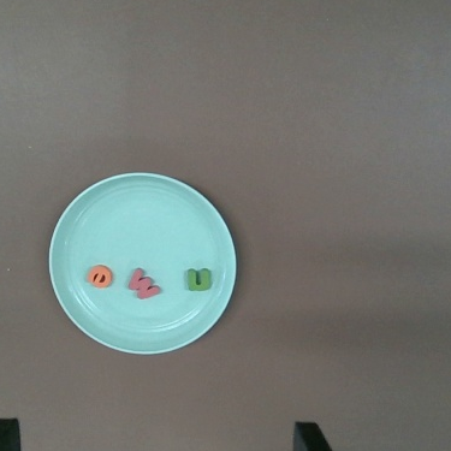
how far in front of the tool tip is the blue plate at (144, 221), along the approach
Close to 0.348m.

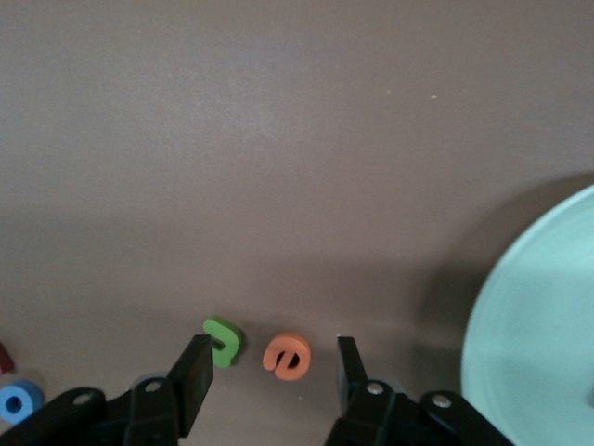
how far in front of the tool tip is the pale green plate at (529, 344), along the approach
Close to 0.023m.

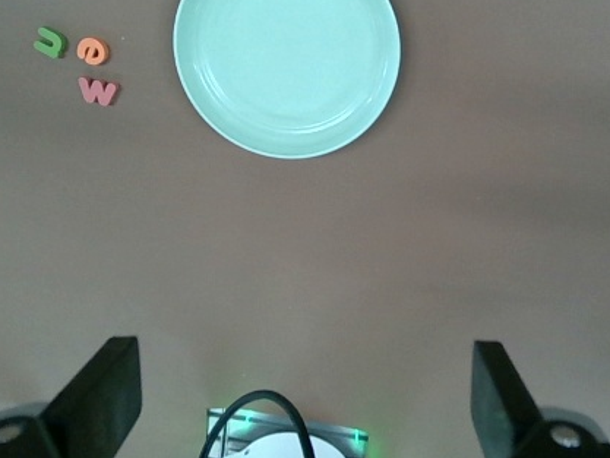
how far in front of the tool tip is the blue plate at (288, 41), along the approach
Close to 0.364m.

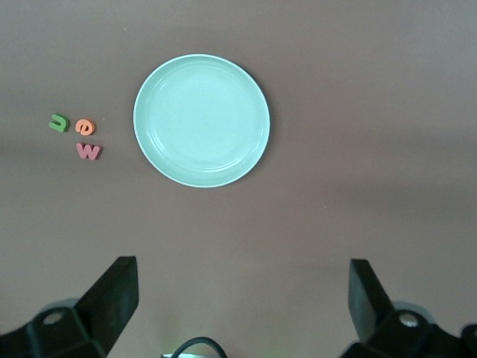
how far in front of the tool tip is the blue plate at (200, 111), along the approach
Close to 0.387m.

